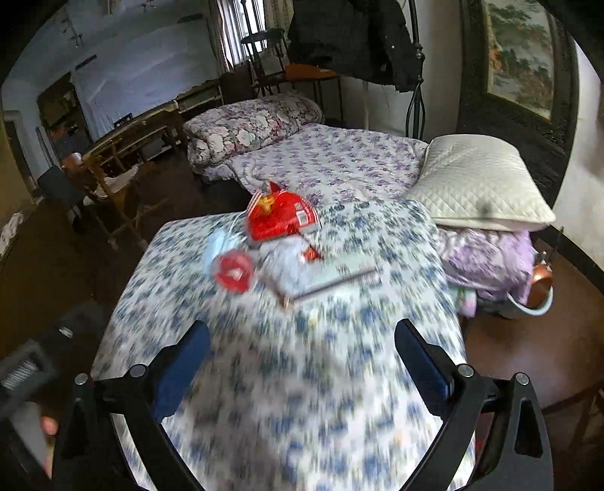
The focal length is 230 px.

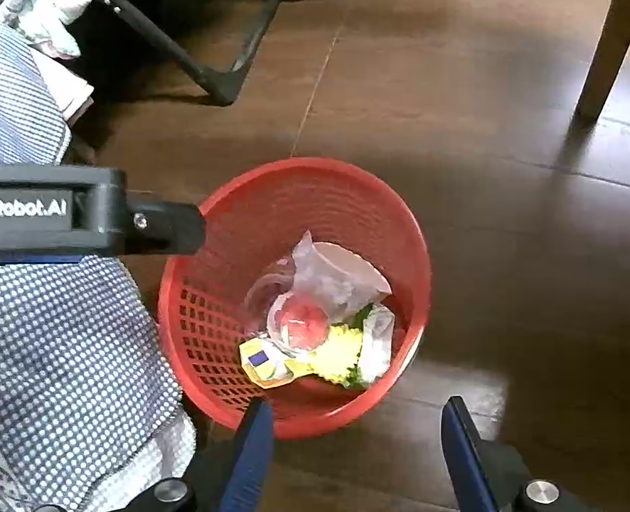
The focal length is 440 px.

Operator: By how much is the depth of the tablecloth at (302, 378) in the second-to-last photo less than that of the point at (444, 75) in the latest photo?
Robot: 34.9 centimeters
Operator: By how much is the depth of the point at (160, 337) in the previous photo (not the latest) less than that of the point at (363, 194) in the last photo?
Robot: 8.3 centimeters
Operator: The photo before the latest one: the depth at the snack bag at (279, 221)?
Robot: about 31.0 centimeters
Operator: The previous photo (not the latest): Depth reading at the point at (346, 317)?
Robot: about 23.9 centimeters
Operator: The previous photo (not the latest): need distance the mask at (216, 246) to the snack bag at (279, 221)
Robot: about 9.2 centimeters
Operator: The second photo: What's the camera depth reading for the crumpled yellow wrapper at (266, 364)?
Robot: about 38.7 centimeters
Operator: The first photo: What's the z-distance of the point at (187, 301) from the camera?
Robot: about 28.3 centimeters
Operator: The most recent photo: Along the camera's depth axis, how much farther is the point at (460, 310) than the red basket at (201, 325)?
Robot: about 7.8 centimeters
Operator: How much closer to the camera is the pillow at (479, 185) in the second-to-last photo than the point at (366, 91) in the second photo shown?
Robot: 18.8 centimeters
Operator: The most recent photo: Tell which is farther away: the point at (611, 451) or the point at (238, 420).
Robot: the point at (611, 451)
